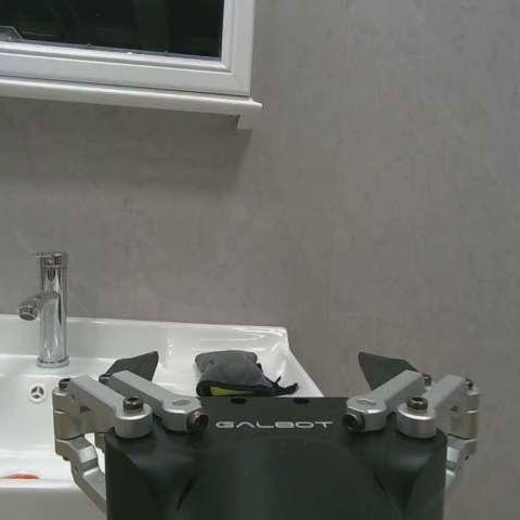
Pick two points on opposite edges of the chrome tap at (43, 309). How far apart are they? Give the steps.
Real span ≈ 18.9 cm
Edge pixels: (42, 252), (44, 367)
Apparent span = sqrt((44 - 42)^2 + (367 - 252)^2) = 115 px
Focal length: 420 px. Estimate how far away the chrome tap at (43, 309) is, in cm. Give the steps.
Depth = focal length * real span / apparent span = 420 * 18.9 / 115 = 69.0 cm
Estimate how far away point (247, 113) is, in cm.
66.2
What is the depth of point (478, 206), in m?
0.797
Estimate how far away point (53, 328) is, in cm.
67.5
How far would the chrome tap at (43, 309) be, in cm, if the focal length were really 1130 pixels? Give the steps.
Depth = focal length * real span / apparent span = 1130 * 18.9 / 115 = 185.7 cm
